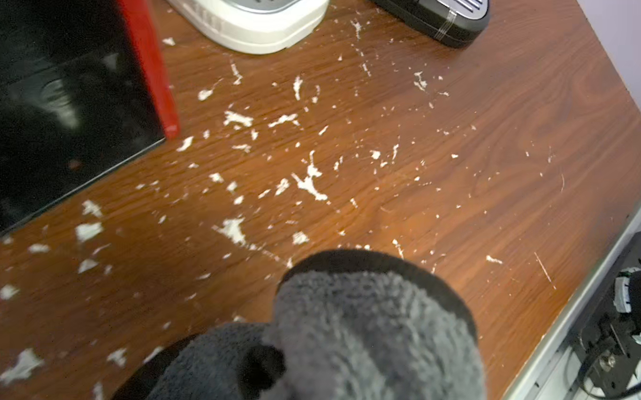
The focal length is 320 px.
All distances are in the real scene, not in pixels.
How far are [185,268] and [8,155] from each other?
0.080m

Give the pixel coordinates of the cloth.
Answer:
(333, 391)

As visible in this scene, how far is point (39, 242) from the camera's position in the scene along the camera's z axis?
157 millimetres

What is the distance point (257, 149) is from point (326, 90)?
0.237 ft

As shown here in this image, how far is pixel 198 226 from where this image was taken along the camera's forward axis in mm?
183

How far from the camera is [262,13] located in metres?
0.212

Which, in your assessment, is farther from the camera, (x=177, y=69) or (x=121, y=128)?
(x=177, y=69)

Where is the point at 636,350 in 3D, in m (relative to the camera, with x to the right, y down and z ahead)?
(0.291, 0.129, 0.262)

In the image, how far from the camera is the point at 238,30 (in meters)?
0.211

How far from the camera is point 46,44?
0.107m

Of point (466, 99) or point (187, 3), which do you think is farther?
point (466, 99)

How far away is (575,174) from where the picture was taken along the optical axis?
0.333 m

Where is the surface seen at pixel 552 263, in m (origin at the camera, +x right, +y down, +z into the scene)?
(0.217, 0.056, 0.278)

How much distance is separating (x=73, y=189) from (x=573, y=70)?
522 mm

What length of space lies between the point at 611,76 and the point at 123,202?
0.604 metres

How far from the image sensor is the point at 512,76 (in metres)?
0.340

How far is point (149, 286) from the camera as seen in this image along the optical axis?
0.166 metres
